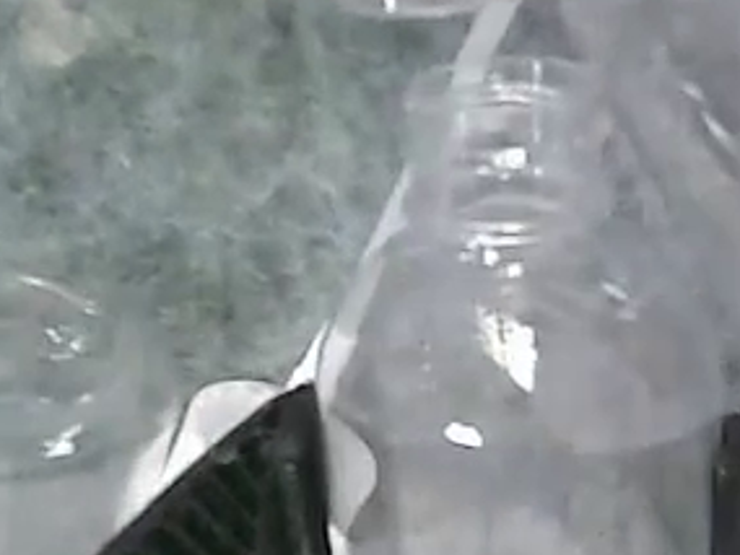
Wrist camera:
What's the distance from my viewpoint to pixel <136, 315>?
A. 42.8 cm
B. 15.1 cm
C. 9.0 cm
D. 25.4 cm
B
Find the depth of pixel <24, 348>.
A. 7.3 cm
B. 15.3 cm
B
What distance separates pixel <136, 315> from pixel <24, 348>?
1.4 cm
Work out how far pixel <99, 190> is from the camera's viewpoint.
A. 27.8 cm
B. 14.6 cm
B
